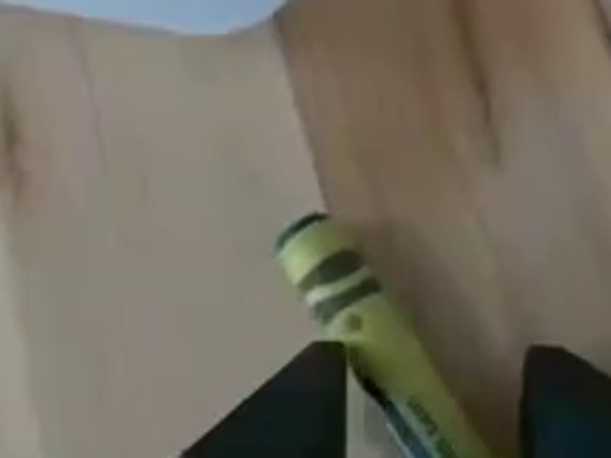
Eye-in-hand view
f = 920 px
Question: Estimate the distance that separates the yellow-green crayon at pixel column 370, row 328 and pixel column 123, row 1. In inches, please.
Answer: 2.1 in.

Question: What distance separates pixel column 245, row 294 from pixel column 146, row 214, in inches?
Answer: 0.7 in.

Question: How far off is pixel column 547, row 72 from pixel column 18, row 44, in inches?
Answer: 3.0 in.

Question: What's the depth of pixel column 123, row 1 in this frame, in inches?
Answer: 4.8 in.

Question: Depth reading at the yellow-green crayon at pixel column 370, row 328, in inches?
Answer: 4.2 in.

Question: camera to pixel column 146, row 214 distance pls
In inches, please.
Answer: 5.0 in.

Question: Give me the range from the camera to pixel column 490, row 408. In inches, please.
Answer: 4.3 in.

